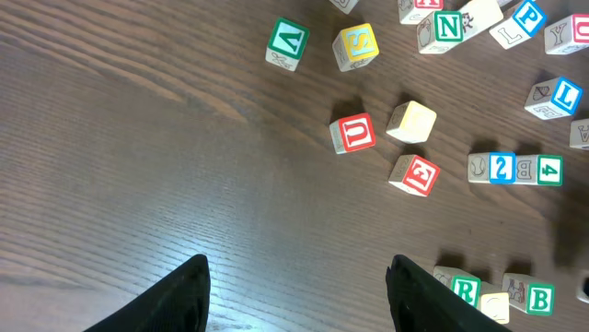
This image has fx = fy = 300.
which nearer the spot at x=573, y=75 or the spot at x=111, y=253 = spot at x=111, y=253
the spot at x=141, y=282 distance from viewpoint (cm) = 26.6
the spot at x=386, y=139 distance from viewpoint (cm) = 30.2
